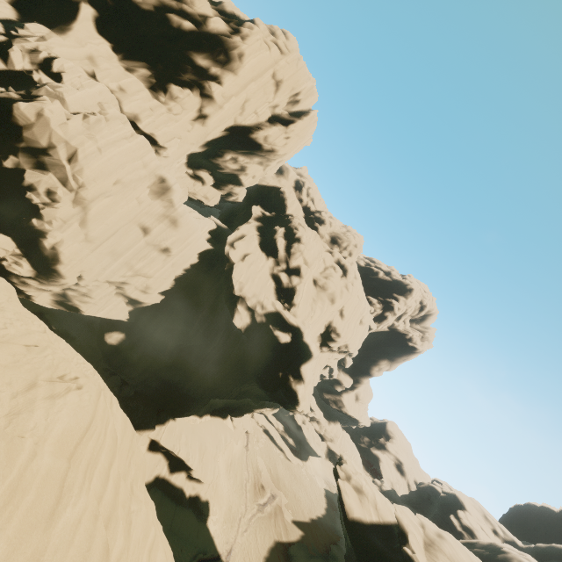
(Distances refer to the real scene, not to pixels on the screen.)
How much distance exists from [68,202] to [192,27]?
18.8 meters

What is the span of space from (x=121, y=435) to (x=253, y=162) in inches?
1381

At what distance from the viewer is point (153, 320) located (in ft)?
95.8

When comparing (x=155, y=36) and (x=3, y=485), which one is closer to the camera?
(x=3, y=485)

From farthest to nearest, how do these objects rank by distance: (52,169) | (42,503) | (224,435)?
(224,435) > (52,169) > (42,503)

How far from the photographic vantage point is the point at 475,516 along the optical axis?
154 feet

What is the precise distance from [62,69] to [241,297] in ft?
76.0

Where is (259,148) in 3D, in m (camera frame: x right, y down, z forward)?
(-2.64, -16.23, 34.50)

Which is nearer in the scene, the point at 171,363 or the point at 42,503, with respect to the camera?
the point at 42,503

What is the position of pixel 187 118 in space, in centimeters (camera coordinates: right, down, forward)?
(-915, -1585, 2748)

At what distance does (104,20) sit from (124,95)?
277 inches

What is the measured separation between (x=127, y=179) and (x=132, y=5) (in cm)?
1533

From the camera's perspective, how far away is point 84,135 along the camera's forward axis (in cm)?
1986

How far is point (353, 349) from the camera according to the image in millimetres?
43562

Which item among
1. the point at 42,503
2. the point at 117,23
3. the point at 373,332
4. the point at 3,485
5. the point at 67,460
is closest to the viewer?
the point at 3,485

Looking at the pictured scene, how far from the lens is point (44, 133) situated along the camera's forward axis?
18719mm

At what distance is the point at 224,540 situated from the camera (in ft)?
109

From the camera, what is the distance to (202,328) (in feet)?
101

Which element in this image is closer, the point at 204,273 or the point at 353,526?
the point at 353,526

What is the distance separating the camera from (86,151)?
20.1 meters

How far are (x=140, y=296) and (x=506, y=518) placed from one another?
9038 centimetres

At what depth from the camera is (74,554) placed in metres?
6.64

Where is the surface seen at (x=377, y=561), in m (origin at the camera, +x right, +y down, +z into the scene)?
(7.57, 22.09, 22.12)
